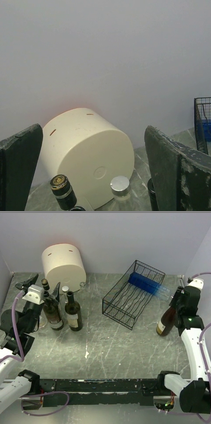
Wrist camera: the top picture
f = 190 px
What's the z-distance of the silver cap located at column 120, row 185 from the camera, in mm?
312mm

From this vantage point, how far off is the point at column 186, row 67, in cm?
67.5cm

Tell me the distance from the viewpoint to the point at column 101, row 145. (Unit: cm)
46.0cm

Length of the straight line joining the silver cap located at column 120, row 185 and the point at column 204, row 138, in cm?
40.3cm

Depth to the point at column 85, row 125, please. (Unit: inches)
18.7in

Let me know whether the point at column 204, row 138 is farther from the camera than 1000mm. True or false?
false

